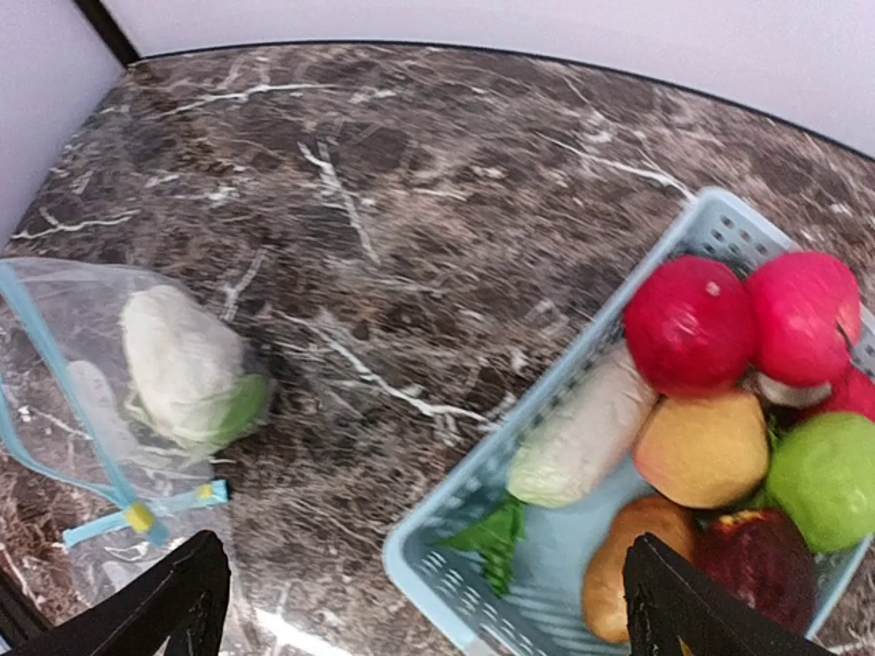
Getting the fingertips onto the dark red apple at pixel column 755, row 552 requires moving 15.0 centimeters to the right, 7.4 centimeters down and 3.9 centimeters forward.
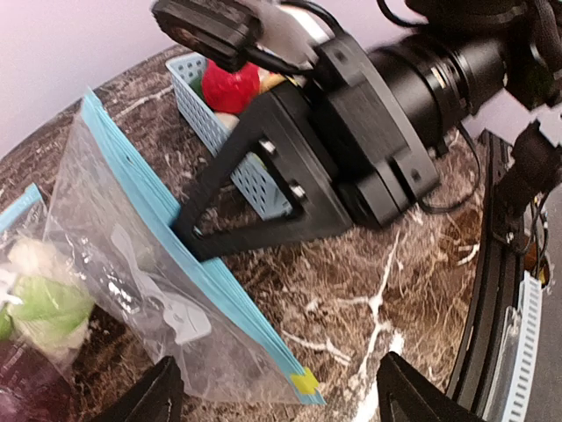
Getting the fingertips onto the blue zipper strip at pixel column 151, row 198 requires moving 5.6 centimeters to the left, 4.2 centimeters up and 5.4 centimeters forward.
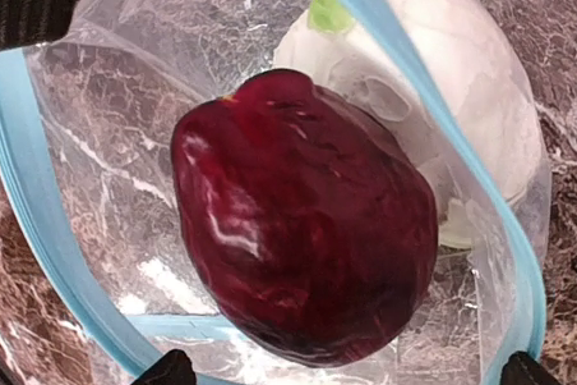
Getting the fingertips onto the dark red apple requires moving 0.8 centimeters to the left, 3.5 centimeters up and 1.6 centimeters forward.
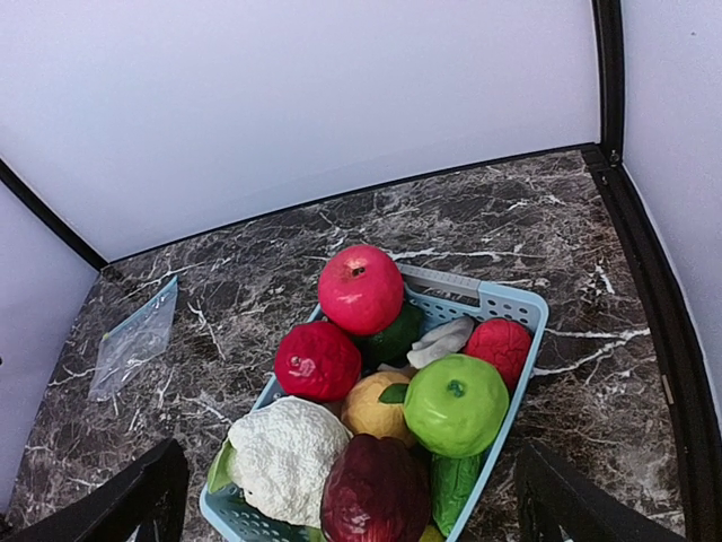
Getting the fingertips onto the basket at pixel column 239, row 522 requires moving 10.0 centimeters to the left, 24.0 centimeters down and 10.1 centimeters forward.
